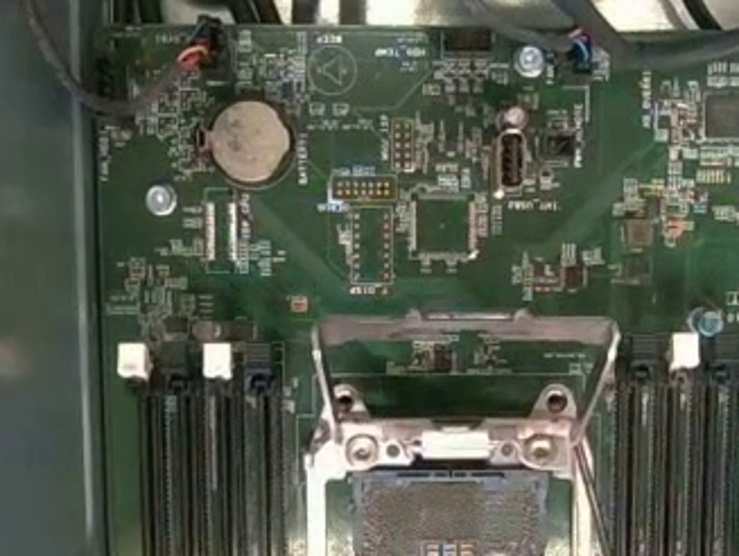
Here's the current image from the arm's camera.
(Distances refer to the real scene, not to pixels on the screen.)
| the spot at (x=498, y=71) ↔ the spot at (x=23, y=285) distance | 5.0 in |
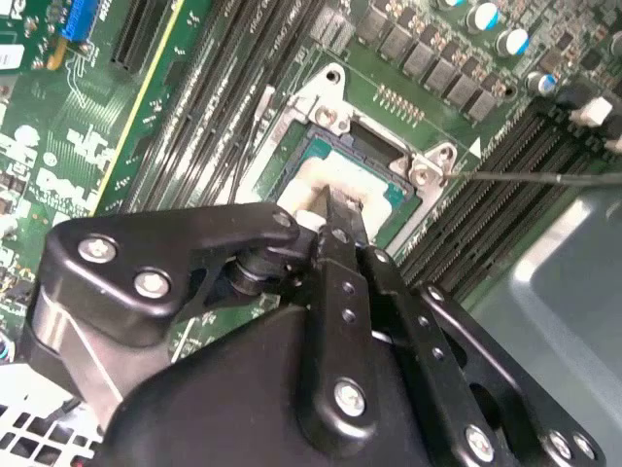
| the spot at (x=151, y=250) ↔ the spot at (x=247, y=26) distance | 3.9 in |
